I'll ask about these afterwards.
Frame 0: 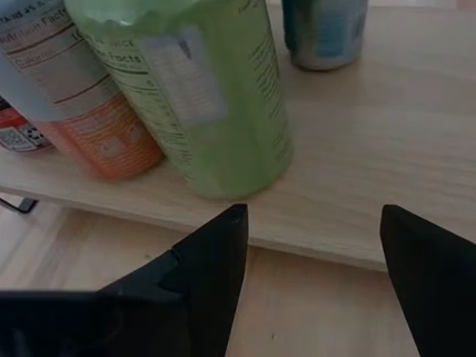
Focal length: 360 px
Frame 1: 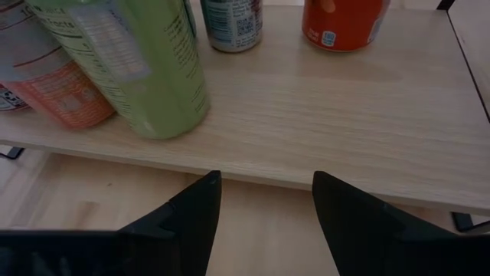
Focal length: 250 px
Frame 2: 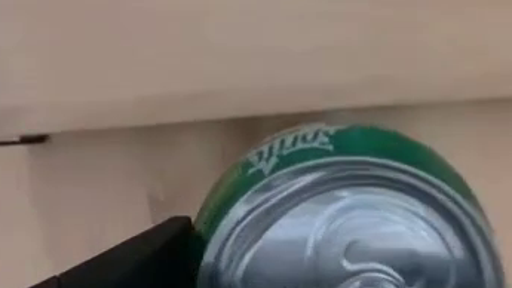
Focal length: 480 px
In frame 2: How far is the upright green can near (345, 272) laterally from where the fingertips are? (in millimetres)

Left: 5 mm.

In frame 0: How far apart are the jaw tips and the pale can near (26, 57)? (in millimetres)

124 mm.

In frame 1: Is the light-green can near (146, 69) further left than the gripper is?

Yes.

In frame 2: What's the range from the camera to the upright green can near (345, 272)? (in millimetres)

93 mm.

